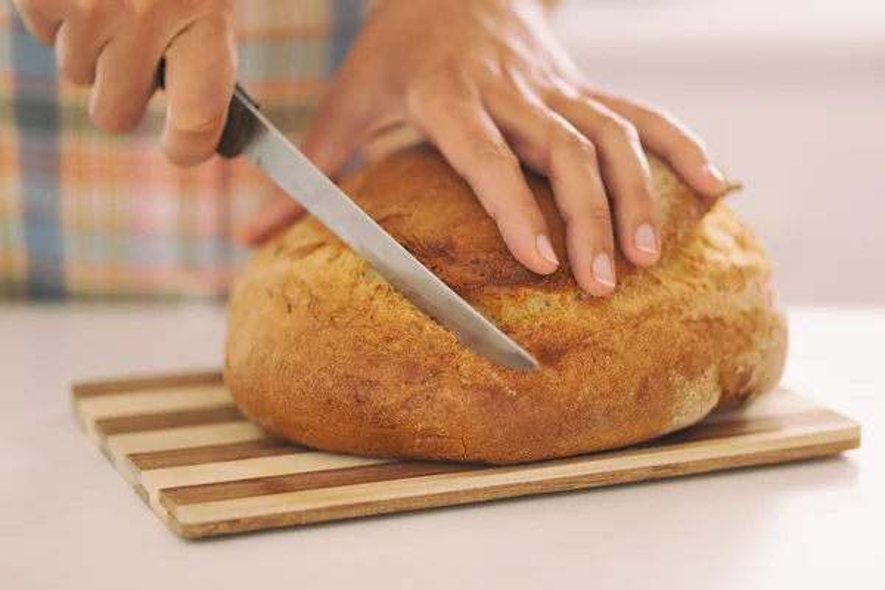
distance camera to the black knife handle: 76.7 cm
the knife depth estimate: 73.0 cm
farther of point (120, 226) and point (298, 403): point (120, 226)
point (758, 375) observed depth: 77.2 cm
